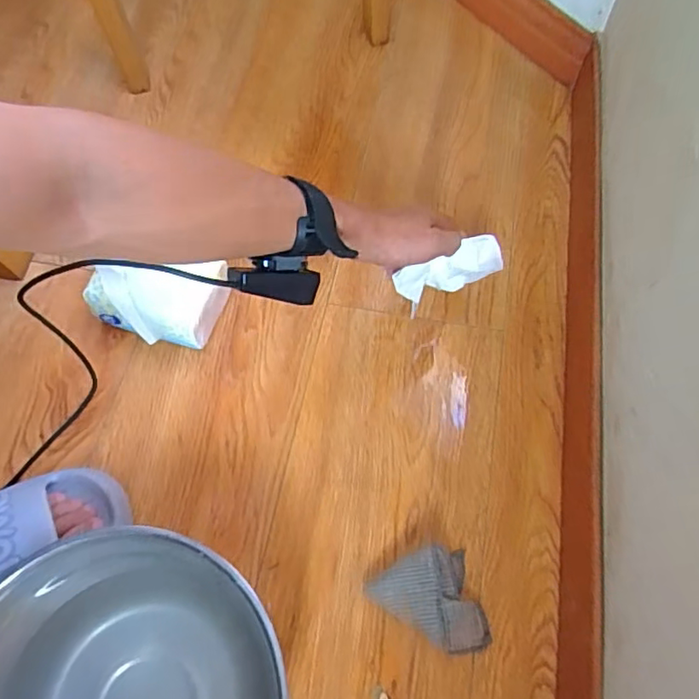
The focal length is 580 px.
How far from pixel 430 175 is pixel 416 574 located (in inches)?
18.35

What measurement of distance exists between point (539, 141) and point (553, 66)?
116mm

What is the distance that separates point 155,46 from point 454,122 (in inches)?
17.67

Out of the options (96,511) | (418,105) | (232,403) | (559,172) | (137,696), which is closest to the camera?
(137,696)

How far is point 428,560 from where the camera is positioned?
489mm

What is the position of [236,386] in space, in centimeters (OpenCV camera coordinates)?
(-11.7, 3.8, 60.3)

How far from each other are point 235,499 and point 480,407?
0.844ft

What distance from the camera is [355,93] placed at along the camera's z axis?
0.782 metres

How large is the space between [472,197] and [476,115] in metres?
0.140

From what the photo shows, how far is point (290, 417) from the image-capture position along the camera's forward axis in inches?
23.02

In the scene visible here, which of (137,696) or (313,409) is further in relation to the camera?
(313,409)

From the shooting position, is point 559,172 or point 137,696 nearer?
point 137,696

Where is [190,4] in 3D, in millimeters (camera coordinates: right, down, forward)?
(-247, -537, 903)

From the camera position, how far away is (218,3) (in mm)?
901

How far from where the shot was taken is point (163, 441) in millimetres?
584

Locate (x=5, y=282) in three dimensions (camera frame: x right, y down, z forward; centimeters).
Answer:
(-40.1, -7.8, 67.7)

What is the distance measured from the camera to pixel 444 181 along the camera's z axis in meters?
0.711

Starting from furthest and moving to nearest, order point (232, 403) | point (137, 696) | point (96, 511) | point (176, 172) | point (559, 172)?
point (559, 172), point (232, 403), point (96, 511), point (137, 696), point (176, 172)

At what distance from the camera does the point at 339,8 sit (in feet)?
2.847

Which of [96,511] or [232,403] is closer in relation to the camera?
[96,511]

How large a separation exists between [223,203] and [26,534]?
13.49 inches

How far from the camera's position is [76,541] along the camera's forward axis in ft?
1.449

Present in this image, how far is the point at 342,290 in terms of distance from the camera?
0.650m
